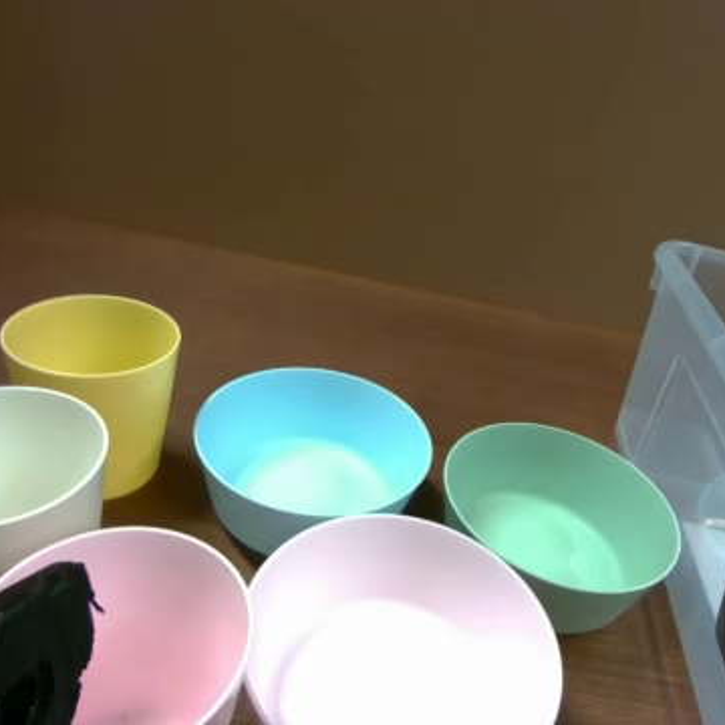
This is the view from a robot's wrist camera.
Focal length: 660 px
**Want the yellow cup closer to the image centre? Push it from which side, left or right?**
left

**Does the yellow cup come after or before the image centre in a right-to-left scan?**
after

